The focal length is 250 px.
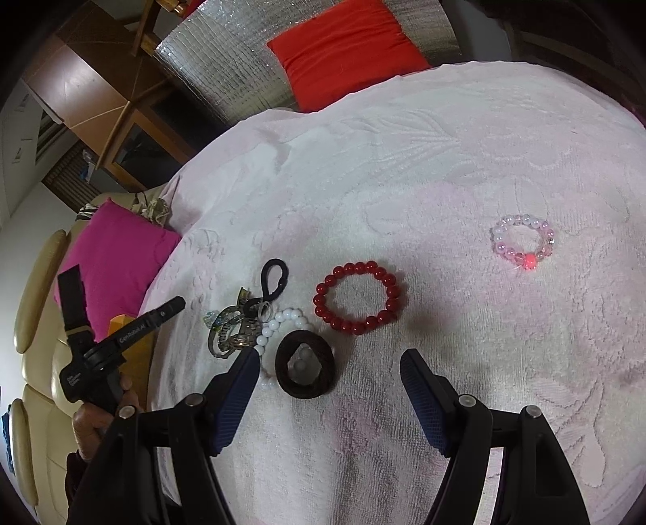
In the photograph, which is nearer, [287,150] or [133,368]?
[133,368]

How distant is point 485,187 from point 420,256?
8.6 cm

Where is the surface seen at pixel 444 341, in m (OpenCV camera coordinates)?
(0.070, 0.034, 0.133)

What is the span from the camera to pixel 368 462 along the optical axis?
121 mm

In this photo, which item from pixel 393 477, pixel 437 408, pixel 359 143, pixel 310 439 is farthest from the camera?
pixel 359 143

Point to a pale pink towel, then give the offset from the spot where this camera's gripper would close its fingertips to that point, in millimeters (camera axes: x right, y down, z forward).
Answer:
(444, 162), offset (109, -151, 64)

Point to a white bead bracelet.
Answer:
(283, 323)

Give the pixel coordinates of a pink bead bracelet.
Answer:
(523, 240)

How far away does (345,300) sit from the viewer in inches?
7.25

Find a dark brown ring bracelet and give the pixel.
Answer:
(327, 366)

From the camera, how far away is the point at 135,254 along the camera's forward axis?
482mm

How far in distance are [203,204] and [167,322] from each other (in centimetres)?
35.8

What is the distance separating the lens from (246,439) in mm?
171

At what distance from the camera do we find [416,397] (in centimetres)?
8.6

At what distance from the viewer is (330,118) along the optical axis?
0.396m

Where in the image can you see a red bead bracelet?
[359,299]

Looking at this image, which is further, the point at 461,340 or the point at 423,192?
the point at 423,192

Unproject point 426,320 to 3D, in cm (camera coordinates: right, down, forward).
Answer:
(6.2, 2.3, 14.5)

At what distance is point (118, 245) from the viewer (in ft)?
1.538

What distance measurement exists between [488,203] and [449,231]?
4.2 cm

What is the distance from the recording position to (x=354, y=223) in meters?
0.214

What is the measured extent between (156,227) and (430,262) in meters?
0.668
